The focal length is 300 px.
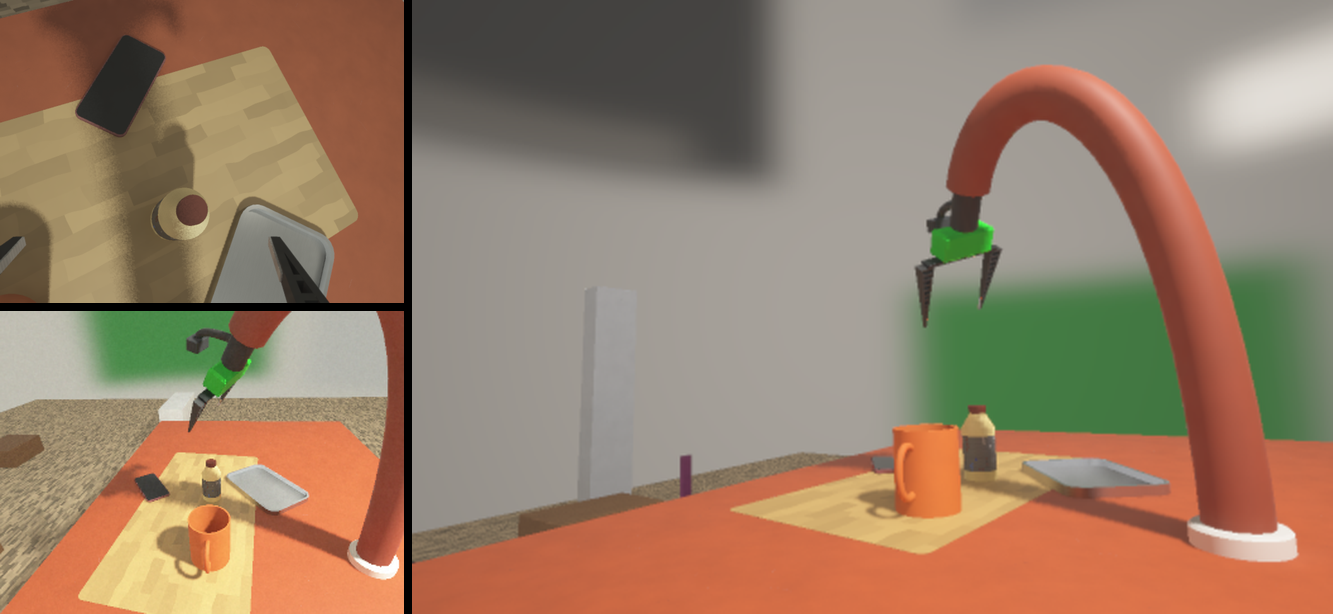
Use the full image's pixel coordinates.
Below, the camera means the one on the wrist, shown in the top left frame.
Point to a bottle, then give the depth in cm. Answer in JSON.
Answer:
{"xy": [180, 215], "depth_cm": 29.5}

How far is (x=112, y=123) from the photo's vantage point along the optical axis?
1.378 ft

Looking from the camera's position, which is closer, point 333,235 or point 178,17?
point 333,235

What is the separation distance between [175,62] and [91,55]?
12.6 cm

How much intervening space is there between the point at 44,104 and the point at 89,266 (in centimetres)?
22.2

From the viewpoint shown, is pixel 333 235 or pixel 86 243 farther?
pixel 333 235

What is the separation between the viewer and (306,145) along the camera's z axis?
508 mm

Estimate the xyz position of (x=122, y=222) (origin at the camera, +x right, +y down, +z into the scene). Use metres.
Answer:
(-0.103, 0.092, 0.396)

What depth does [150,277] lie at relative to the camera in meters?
0.386

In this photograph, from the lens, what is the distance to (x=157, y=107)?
0.454m

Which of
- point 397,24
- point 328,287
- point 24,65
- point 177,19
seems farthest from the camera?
point 397,24

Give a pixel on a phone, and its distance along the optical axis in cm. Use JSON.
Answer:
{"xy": [121, 86], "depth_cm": 43.9}

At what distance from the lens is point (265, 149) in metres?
0.485

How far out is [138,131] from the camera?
43.6 centimetres

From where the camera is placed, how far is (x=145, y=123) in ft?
1.450

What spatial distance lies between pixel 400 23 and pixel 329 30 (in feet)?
0.652

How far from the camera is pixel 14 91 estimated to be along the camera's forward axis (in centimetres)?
40.5

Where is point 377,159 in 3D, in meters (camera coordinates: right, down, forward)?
(0.312, 0.014, 0.542)

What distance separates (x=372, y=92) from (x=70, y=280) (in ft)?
1.959
